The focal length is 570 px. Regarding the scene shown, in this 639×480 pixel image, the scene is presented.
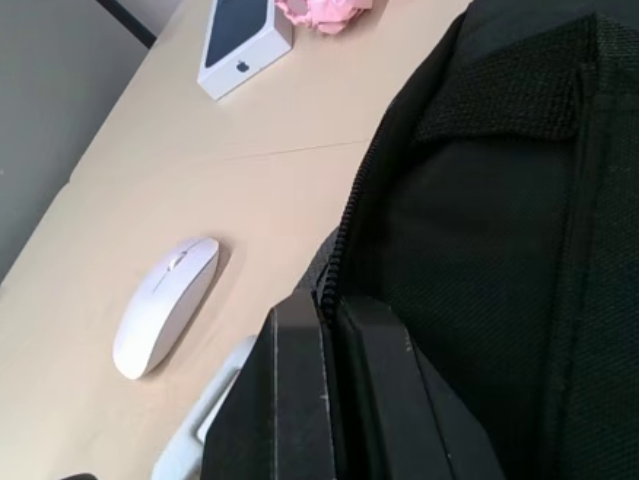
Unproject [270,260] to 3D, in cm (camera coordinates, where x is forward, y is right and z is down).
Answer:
(35.6, -3.1, 1.3)

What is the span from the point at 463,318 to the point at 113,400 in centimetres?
32.5

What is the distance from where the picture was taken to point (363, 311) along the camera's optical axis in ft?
0.270

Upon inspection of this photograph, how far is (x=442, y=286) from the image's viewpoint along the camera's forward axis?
111 mm

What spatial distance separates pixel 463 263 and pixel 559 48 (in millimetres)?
59

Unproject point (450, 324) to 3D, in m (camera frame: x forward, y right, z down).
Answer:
(0.105, 0.023, 0.015)

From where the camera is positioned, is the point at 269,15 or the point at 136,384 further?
the point at 269,15

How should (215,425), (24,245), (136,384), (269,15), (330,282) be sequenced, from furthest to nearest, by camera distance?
(24,245) → (269,15) → (136,384) → (330,282) → (215,425)

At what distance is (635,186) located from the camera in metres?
0.108

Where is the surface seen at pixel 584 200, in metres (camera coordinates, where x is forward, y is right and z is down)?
(0.109, 0.048, -0.007)

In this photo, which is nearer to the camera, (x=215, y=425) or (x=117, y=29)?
(x=215, y=425)

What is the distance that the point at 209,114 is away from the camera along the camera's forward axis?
545 mm

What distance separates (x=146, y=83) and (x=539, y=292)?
27.69 inches

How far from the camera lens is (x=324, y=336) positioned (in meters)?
0.077

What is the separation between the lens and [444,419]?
0.065 metres

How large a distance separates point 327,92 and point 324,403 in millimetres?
383

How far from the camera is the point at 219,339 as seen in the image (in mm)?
344

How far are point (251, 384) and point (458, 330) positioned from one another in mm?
48

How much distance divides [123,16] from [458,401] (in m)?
0.996

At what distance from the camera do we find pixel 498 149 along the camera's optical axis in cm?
12.7

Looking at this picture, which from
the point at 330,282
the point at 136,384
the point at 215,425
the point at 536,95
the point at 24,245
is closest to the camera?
the point at 215,425

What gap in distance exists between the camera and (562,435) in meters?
0.085
